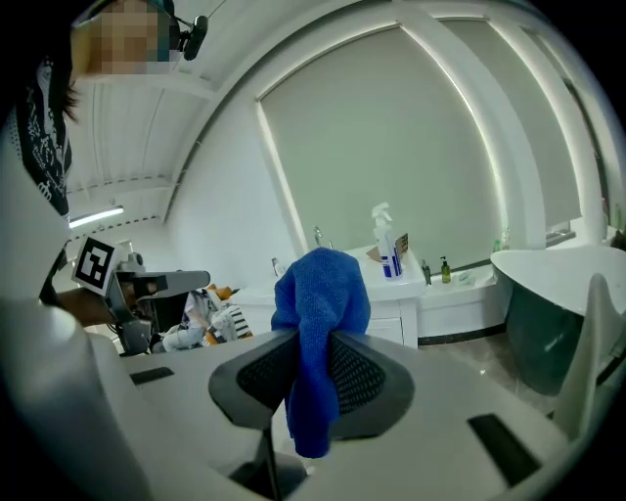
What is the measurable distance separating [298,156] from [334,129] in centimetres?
32.6

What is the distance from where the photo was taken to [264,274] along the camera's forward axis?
4.581 feet

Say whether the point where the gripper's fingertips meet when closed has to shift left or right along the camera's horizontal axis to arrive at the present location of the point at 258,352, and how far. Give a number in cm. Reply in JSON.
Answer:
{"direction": "left", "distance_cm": 2.0}

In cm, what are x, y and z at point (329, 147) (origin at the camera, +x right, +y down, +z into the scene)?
(11.6, -76.5, 89.5)

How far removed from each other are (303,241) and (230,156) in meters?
1.206

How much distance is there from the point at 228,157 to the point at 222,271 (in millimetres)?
1394

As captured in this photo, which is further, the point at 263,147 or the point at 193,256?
the point at 193,256

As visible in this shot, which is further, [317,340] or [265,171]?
[265,171]

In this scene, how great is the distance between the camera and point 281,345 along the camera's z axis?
0.252ft

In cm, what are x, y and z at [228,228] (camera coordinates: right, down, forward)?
(-93.5, -31.2, 150.4)

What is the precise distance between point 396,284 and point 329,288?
359 millimetres

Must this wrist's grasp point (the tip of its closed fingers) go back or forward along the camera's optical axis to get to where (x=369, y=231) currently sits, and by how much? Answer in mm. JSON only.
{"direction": "forward", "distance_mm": 852}

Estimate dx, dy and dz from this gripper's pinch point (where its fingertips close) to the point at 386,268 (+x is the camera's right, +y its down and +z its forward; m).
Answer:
(0.253, -0.013, 0.352)

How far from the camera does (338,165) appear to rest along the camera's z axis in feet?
2.993

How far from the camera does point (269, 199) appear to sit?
3.735 ft

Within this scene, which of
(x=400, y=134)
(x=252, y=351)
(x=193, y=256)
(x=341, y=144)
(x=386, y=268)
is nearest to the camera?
(x=252, y=351)

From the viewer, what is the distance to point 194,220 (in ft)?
6.277

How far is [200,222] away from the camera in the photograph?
182.4 cm

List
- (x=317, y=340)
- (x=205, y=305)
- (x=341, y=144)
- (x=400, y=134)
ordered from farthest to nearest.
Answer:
(x=205, y=305)
(x=341, y=144)
(x=400, y=134)
(x=317, y=340)

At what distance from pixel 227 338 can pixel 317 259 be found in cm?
137.4

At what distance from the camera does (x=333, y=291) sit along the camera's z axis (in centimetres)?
10.4

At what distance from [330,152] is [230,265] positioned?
5.209ft

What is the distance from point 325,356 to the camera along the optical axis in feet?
0.300

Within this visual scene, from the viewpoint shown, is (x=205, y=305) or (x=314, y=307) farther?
(x=205, y=305)

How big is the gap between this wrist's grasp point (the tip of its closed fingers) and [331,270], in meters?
0.047

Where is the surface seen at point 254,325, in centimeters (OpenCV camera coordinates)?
(-38.0, 45.3, 88.9)

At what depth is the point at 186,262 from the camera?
2.479 m
